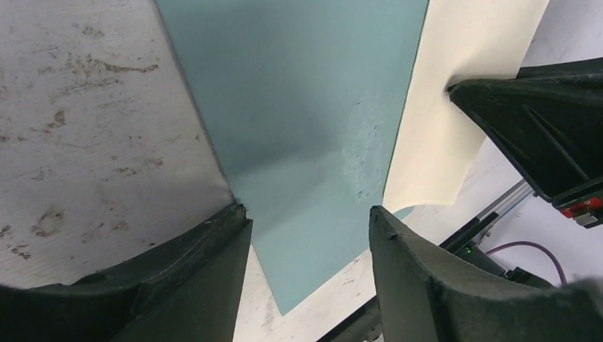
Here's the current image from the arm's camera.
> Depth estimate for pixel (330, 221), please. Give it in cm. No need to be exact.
Depth: 21 centimetres.
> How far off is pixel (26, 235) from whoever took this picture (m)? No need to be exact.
Roughly 0.10 metres.
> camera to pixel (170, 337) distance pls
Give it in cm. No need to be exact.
Close to 8 centimetres.
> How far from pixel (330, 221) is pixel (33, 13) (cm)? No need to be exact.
Roughly 16 centimetres in a straight line.
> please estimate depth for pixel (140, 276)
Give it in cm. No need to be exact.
Around 8 centimetres.
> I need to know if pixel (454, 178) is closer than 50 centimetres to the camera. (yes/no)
yes
